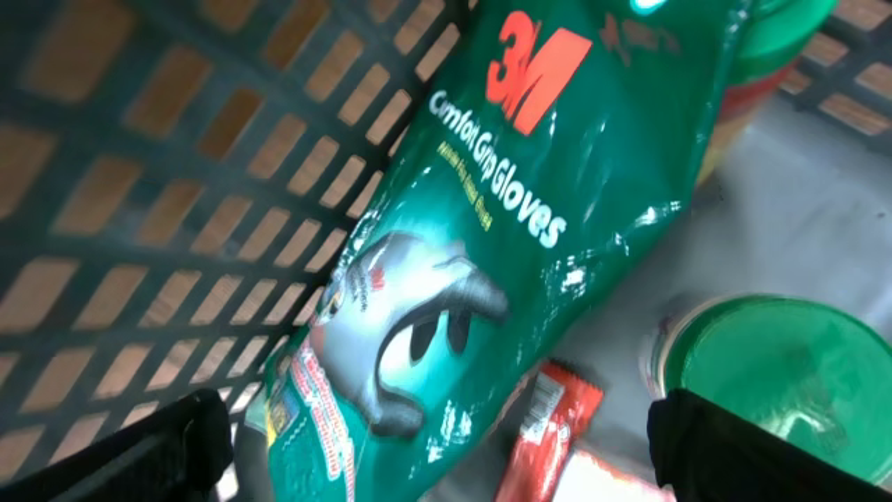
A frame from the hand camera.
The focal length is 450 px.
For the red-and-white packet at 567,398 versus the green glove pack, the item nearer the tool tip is the green glove pack.
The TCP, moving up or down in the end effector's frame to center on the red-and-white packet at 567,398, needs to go 9.6 cm down.
